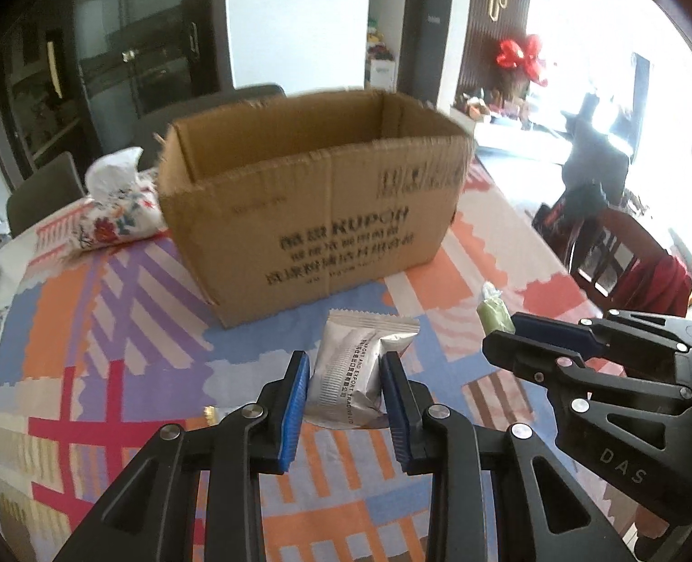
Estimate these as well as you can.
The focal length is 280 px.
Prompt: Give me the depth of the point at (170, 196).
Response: Approximately 12.3 cm

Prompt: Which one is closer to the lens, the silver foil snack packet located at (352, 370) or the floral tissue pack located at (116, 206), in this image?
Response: The silver foil snack packet

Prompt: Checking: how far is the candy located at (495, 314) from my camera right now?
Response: Approximately 13.7 cm

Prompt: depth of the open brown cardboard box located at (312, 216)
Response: Approximately 17.8 cm

